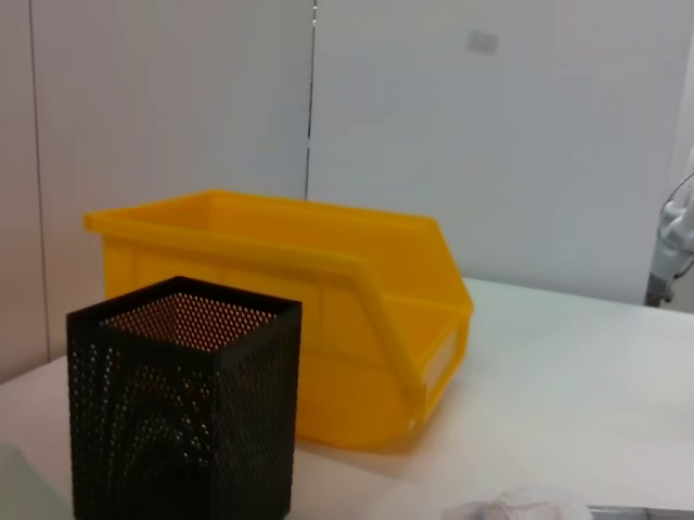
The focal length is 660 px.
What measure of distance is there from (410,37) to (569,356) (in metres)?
0.396

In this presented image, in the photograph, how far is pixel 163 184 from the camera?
0.576 meters

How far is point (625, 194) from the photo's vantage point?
704 millimetres

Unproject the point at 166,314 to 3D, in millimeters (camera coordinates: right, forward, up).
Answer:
(-85, 323, -25)

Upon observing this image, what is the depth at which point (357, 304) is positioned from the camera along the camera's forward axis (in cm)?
35.2

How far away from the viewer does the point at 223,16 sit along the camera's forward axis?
61.8cm

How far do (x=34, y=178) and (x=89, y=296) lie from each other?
0.350ft

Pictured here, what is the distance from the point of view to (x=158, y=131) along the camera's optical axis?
560 millimetres

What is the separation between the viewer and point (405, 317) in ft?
1.553

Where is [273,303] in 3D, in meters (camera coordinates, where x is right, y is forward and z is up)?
(-0.031, 0.309, -0.019)

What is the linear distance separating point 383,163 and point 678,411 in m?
0.432

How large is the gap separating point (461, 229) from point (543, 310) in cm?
15.2

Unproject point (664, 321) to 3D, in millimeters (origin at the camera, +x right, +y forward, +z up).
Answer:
(316, 651, -57)

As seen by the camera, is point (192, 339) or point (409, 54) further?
point (409, 54)

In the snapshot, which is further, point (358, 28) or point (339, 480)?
point (358, 28)

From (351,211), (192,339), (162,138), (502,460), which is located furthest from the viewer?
(162,138)

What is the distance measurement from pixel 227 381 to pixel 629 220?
23.01 inches

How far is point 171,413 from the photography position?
9.94 inches

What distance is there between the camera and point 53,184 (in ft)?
1.531

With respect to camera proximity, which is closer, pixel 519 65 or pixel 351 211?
pixel 351 211

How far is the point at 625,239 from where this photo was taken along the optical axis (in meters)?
0.716

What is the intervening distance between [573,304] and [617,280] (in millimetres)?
79

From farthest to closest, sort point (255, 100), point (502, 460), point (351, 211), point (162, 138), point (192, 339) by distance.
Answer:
point (255, 100) → point (162, 138) → point (351, 211) → point (502, 460) → point (192, 339)
